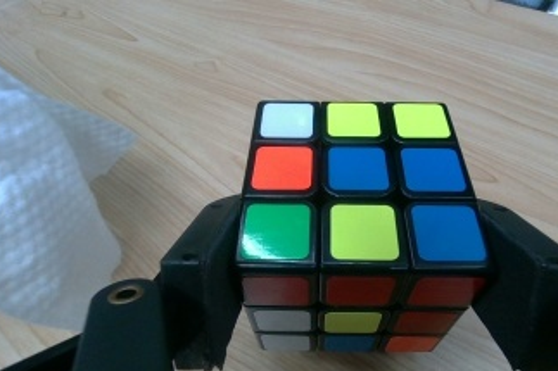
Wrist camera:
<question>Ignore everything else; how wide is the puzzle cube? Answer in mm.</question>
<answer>48mm</answer>
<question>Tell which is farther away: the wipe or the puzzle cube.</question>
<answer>the wipe</answer>
